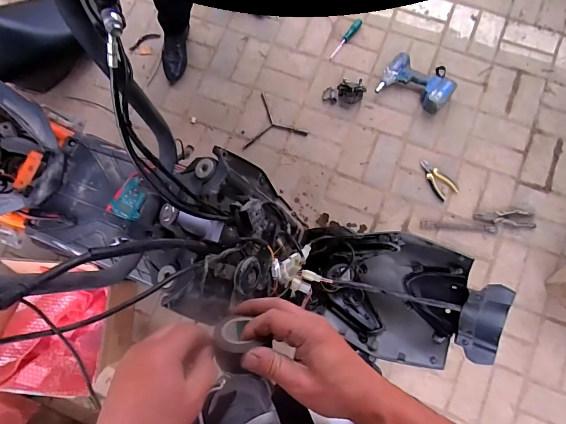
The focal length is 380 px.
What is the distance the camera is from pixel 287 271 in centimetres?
66.3

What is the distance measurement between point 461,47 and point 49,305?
162.8 centimetres

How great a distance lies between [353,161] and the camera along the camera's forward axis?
1361 millimetres

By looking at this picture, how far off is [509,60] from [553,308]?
89.9 centimetres

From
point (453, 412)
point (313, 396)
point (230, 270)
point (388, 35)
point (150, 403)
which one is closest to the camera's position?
point (150, 403)

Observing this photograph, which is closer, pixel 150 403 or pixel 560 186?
pixel 150 403

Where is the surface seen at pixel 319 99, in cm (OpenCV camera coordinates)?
(13.6, -41.8, 139.9)

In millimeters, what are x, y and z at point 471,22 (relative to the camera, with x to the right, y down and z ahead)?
(698, -703, 1389)

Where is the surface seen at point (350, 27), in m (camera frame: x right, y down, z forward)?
(0.256, -0.695, 1.417)

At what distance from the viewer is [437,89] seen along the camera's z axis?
1279mm

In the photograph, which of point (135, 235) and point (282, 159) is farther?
point (282, 159)

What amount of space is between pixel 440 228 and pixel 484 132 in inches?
15.58

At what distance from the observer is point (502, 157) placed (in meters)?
1.352

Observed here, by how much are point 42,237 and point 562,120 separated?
5.670 ft

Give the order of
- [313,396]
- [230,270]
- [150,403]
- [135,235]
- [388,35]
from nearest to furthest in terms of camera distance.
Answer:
[150,403] → [313,396] → [135,235] → [230,270] → [388,35]

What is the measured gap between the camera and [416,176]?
1340 millimetres

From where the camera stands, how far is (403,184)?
4.426 feet

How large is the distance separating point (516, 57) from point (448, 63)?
0.241 meters

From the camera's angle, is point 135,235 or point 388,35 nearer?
point 135,235

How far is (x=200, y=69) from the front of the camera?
57.72 inches

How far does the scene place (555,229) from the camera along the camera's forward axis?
134.6cm

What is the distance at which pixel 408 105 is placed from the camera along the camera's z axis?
136.1 centimetres

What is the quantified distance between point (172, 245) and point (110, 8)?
0.866ft
